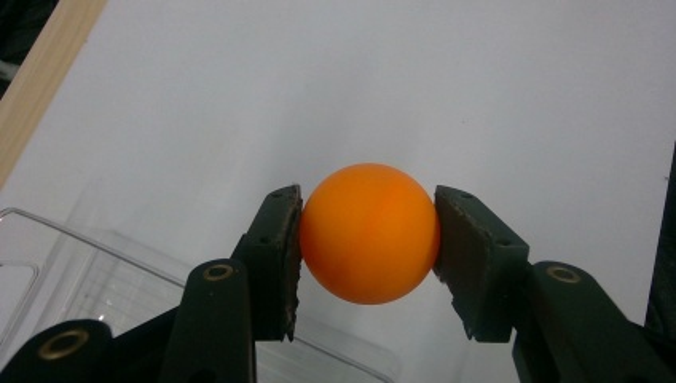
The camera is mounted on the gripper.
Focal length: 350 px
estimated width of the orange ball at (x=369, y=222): 0.034 meters
